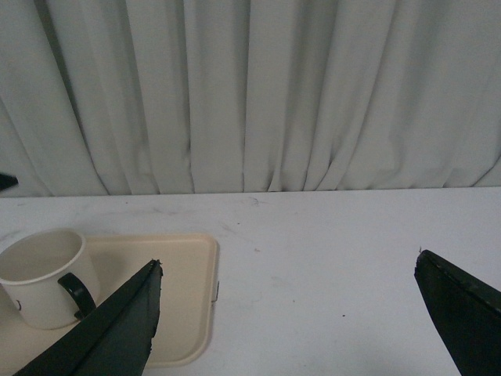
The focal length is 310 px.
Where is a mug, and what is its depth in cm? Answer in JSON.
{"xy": [49, 280], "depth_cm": 32.8}
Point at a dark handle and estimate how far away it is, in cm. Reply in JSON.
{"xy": [77, 290], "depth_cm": 33.4}
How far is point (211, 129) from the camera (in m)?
0.540
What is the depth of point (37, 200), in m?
0.628
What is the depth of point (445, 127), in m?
0.546
